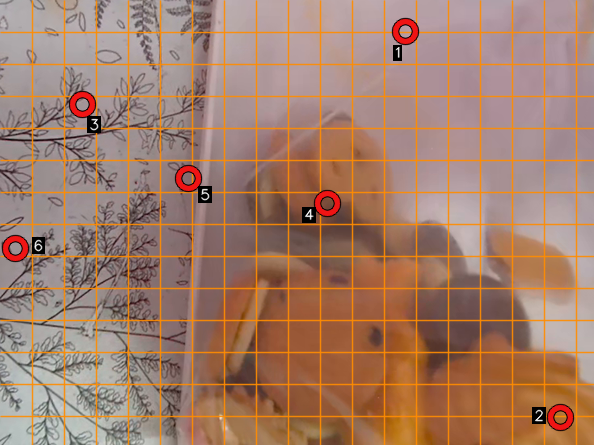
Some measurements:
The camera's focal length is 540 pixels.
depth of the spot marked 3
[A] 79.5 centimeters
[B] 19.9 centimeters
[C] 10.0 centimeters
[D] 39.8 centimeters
B

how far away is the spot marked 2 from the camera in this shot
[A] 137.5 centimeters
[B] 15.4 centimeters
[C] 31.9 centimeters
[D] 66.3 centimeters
B

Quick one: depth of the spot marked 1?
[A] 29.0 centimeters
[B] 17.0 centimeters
A

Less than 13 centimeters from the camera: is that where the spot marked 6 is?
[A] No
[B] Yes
A

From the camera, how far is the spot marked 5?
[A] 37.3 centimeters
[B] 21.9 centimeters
B

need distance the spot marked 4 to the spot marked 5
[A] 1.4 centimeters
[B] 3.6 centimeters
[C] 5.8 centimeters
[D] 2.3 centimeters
C

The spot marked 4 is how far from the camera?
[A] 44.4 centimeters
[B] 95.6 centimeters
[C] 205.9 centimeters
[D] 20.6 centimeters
D

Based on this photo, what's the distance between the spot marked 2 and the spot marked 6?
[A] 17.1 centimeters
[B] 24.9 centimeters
A

